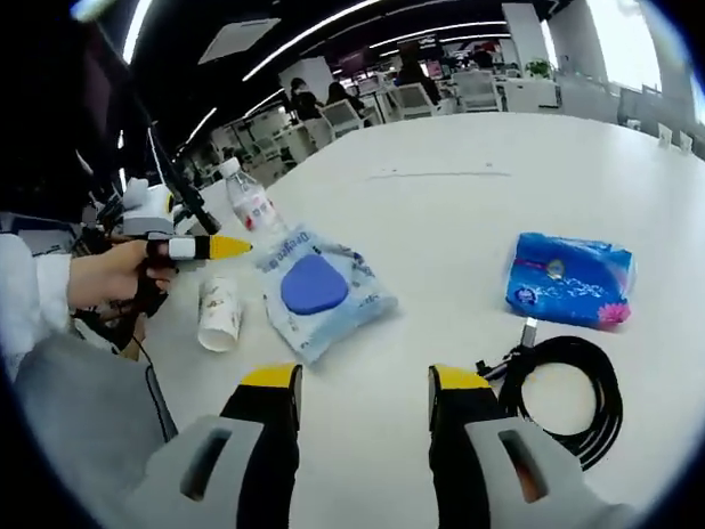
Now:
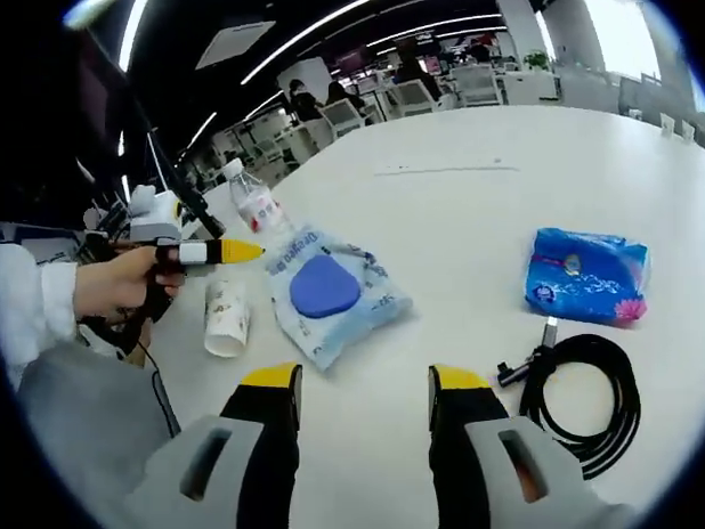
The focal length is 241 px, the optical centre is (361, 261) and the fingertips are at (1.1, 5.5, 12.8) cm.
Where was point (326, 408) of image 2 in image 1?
[316, 404]
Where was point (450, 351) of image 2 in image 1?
[433, 350]
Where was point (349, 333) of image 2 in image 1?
[336, 330]
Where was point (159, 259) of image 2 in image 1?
[149, 253]
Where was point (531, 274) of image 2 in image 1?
[512, 276]
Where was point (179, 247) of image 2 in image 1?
[169, 242]
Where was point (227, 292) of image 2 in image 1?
[221, 288]
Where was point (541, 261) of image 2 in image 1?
[523, 265]
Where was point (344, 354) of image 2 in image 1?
[331, 349]
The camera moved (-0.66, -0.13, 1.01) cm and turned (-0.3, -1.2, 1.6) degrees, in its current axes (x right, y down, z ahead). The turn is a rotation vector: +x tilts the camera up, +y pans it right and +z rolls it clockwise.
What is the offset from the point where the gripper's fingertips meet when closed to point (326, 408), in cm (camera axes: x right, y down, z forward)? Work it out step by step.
Same point in image 1: (316, 404)
Lens distortion: too large to triangulate
Depth: about 17.2 cm
Right of the camera: about -2.9 cm
Down from the camera: about 12.3 cm
From the fingertips = (right, down, depth) - fingertips = (-2.9, 12.3, 17.2) - (1.1, 5.5, 12.8) = (-4.0, 6.8, 4.4) cm
Between the fingers? no
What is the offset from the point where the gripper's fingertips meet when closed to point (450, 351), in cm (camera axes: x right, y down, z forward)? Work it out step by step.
Same point in image 1: (433, 350)
Lens distortion: too large to triangulate
Depth: about 17.2 cm
Right of the camera: about 7.0 cm
Down from the camera: about 7.2 cm
From the fingertips = (right, down, depth) - fingertips = (7.0, 7.2, 17.2) - (1.1, 5.5, 12.8) = (5.9, 1.7, 4.4) cm
Between the fingers? no
